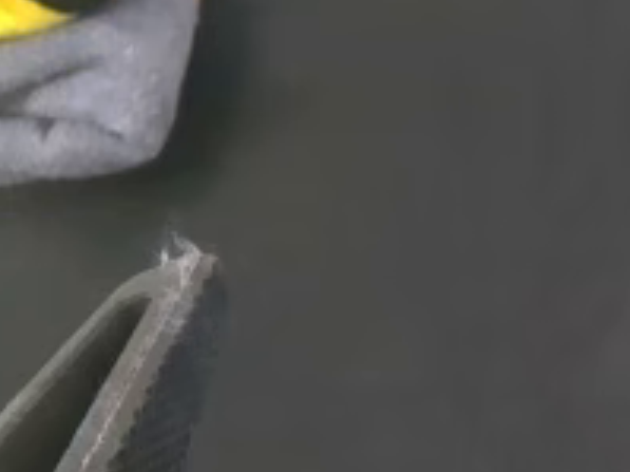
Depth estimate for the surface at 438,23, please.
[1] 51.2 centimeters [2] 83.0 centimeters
1

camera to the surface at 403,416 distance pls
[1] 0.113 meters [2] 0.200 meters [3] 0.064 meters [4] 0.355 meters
4

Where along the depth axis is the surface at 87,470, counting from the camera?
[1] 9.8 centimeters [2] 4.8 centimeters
1

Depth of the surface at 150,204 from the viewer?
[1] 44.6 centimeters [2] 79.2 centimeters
1

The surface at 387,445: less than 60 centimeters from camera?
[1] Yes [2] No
1

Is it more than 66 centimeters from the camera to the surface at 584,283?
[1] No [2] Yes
1

